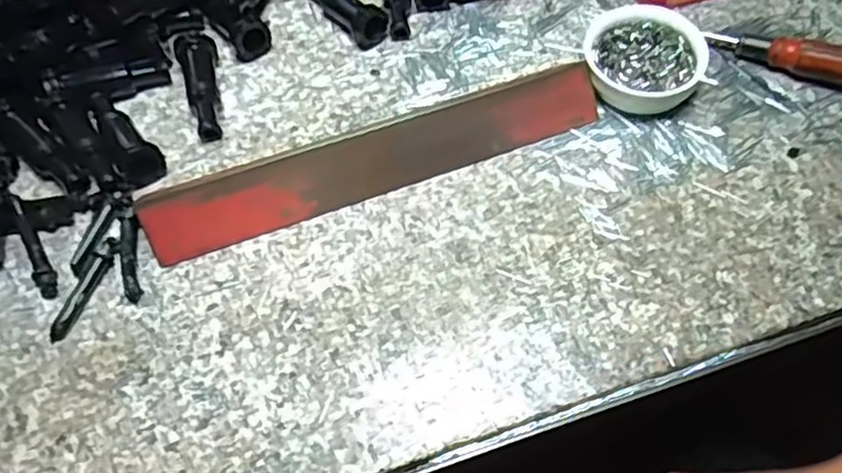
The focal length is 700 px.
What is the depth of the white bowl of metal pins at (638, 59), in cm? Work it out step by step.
Edge pixels: (583, 56), (709, 56)
Real size ≈ 7.7 cm
Size in pixels = 709 − 583 = 126 px
Distance = focal length × real size / size in pixels = 700 × 7.7 / 126 = 42.8 cm
